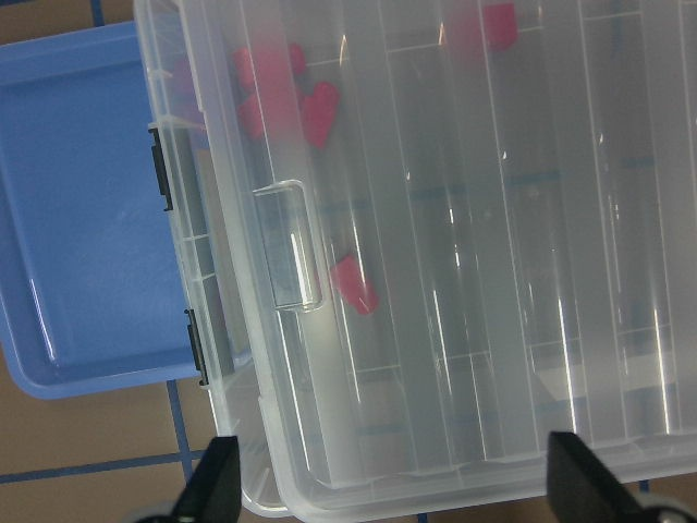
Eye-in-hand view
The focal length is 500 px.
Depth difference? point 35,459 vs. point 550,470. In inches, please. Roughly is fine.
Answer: 15
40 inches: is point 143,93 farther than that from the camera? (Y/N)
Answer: N
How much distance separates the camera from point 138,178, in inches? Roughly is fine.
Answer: 19
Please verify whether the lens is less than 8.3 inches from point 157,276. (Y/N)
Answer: N
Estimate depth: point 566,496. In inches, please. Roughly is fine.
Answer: 5
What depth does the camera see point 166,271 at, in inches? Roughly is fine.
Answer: 19
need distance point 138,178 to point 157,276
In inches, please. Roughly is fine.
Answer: 4
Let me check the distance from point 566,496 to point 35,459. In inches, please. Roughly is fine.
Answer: 22
